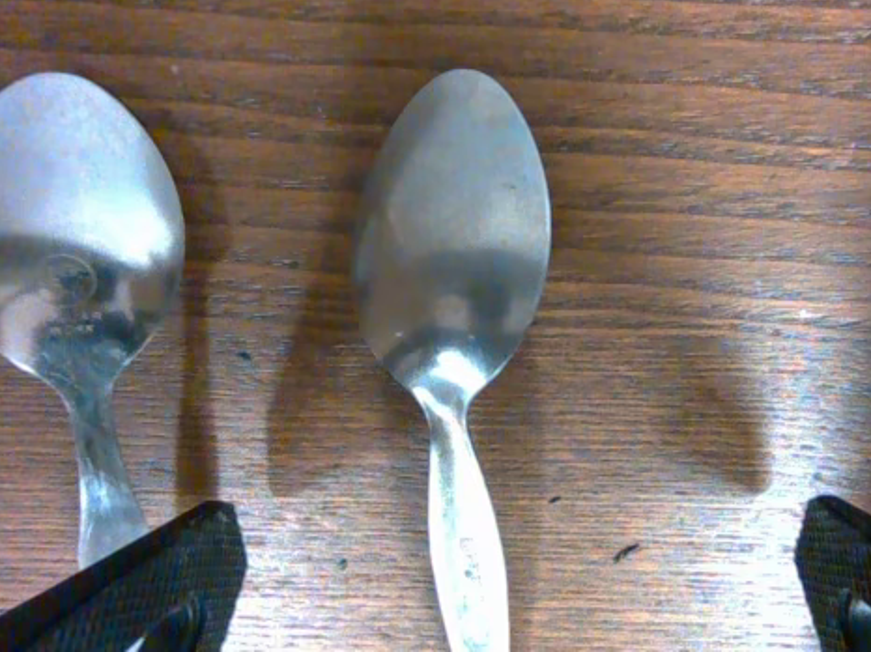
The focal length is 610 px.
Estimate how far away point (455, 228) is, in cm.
8.3
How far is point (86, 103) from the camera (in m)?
0.083
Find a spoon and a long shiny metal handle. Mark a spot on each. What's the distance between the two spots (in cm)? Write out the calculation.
Spoon: at (57, 212), depth ≈ 7.9 cm
Long shiny metal handle: at (462, 529), depth ≈ 9.4 cm
Offset in the image plane ≈ 7.0 cm
Depth offset = 9.4 - 7.9 = 1.5 cm
Straight-line distance = sqrt(offset in the image plane^2 + depth offset^2) = sqrt(7.0^2 + 1.5^2) = 7.2 cm
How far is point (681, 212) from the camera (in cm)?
9.1
